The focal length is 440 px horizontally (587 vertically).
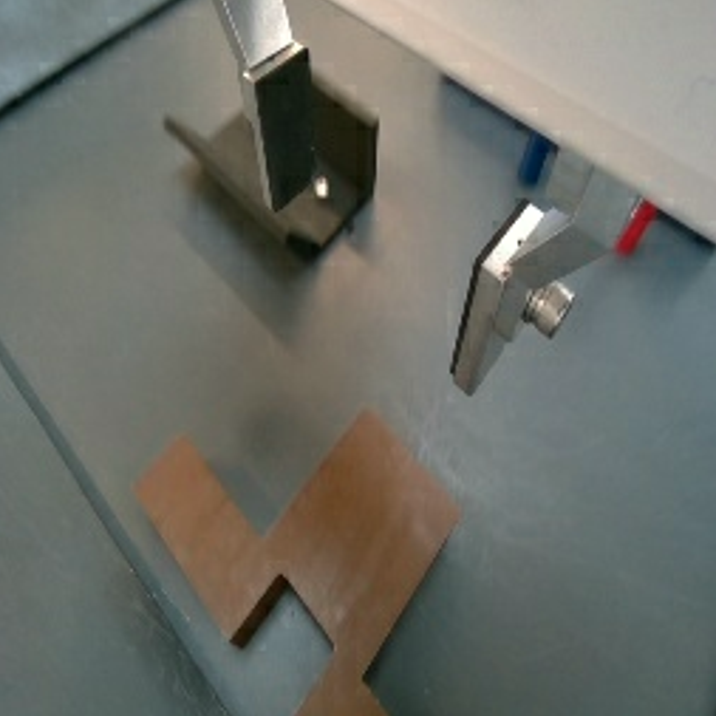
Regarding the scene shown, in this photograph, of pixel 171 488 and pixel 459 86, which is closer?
pixel 171 488

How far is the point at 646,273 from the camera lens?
0.30 m

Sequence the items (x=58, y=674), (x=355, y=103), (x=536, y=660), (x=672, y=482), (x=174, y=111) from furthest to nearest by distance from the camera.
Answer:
(x=174, y=111) > (x=355, y=103) > (x=672, y=482) > (x=536, y=660) > (x=58, y=674)

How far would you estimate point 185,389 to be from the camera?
0.26 m

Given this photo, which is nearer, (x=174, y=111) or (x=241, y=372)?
(x=241, y=372)

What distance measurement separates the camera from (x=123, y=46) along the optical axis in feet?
1.27

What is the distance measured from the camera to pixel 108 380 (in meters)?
0.26

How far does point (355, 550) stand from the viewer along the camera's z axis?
0.648ft

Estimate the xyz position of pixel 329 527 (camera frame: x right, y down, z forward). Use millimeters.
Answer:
(-13, 58, 201)

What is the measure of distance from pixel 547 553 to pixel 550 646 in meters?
0.03

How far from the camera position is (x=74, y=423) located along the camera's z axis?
0.25m

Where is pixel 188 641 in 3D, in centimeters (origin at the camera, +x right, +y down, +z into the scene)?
(-8.2, 10.2, 20.9)

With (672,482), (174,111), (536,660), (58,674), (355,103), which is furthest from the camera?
(174,111)

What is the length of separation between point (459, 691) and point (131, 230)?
0.29 m

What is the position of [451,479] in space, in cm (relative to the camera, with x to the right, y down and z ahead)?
(5.1, 5.0, 24.2)

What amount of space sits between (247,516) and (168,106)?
0.890 ft

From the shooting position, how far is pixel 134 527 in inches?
9.00

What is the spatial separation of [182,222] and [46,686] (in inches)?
8.62

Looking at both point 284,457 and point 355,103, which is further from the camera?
point 355,103

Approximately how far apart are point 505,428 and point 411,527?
8.4 cm

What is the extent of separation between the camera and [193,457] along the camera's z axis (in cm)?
21.3

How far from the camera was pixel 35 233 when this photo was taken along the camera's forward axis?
11.98 inches

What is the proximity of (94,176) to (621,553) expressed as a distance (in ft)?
1.28
